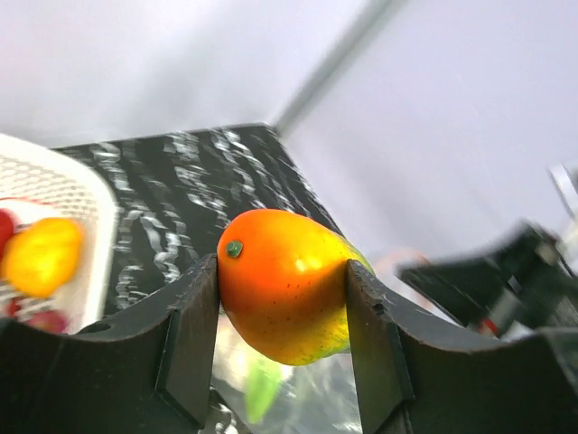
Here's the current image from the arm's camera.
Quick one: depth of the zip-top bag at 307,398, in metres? Maybe 0.511 metres.
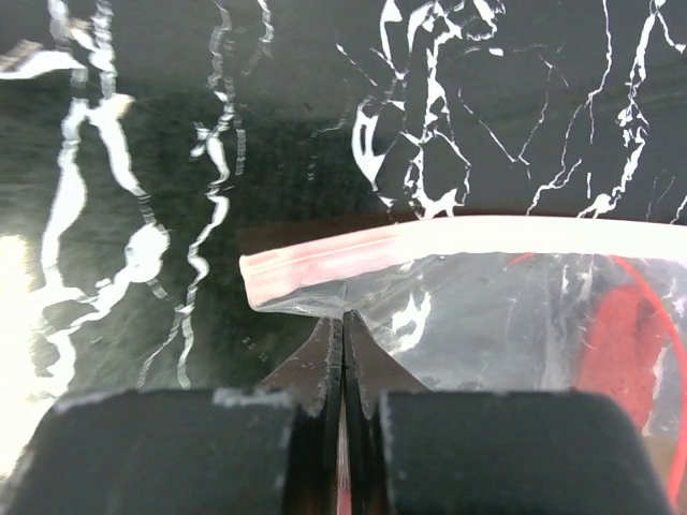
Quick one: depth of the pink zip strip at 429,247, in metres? Maybe 0.174 metres.
